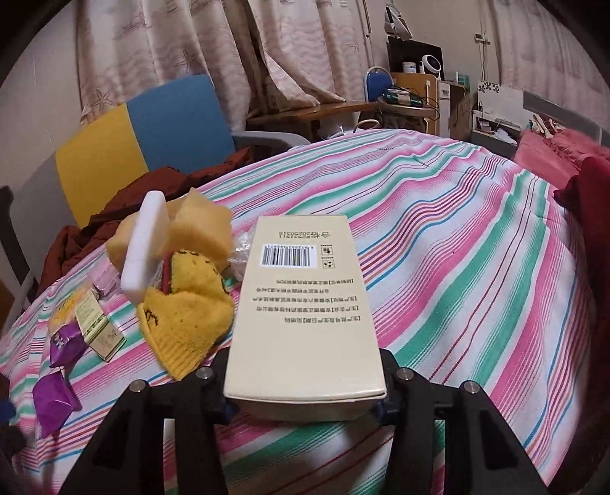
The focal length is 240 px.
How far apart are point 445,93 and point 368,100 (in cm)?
80.7

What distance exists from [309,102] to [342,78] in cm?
45.7

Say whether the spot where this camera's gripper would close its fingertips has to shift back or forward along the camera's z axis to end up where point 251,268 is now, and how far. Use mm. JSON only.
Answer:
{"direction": "back", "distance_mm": 28}

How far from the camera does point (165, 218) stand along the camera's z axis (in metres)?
0.17

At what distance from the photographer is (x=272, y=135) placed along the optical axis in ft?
2.18

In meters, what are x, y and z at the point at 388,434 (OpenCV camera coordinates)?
(0.041, 0.080, 0.085)

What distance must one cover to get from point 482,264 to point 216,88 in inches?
47.49

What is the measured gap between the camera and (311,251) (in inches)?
4.33

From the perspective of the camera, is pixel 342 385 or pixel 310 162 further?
pixel 310 162

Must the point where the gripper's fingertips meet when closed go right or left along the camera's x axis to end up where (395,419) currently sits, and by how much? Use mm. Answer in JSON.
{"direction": "right", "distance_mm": 31}

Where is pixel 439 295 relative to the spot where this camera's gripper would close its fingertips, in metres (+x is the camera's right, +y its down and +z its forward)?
(0.089, -0.017, 0.006)

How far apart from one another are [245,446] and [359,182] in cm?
29.6

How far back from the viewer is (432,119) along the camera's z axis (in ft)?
4.77

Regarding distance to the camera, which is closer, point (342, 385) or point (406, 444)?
point (406, 444)

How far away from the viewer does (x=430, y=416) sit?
53 millimetres

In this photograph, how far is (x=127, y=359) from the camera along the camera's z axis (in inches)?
5.45

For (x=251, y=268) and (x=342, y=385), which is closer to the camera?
(x=342, y=385)

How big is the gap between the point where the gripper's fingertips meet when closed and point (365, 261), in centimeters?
8.0

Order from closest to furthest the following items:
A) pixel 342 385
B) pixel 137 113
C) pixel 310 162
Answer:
1. pixel 342 385
2. pixel 310 162
3. pixel 137 113

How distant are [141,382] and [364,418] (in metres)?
0.10

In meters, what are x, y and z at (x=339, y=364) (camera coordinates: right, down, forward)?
(0.012, 0.033, 0.073)

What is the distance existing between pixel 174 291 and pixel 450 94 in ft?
8.95

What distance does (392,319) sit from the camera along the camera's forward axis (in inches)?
5.26

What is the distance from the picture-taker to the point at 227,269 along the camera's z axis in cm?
18.7

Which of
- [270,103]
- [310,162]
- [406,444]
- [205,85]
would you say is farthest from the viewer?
[270,103]

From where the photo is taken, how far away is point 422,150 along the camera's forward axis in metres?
0.35

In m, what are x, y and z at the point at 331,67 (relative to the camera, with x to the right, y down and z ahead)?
(0.175, -1.224, 1.050)
